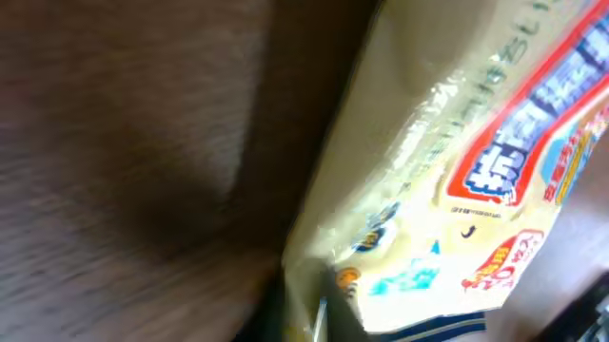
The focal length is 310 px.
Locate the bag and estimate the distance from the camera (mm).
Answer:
(447, 180), 94 mm

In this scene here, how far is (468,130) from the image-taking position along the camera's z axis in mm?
85

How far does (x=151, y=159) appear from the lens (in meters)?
0.070

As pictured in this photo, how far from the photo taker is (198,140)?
0.241 ft

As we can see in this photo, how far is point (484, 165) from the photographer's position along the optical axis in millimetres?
98

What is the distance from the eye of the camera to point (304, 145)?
0.090 meters

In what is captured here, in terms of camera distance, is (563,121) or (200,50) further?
(563,121)

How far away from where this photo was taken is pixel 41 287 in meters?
0.068

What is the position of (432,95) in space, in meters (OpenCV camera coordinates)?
(0.030, -0.018, 0.074)

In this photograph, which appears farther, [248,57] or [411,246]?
[411,246]

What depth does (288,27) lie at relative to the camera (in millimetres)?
74

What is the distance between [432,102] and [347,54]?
0.027 m

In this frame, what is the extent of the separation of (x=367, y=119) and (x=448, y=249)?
0.201 ft

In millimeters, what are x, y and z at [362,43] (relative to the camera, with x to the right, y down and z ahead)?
(16, -36, 86)

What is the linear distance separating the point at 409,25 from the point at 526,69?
0.038 metres

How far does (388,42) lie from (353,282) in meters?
0.071

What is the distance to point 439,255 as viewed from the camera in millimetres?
109

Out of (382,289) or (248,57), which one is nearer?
(248,57)
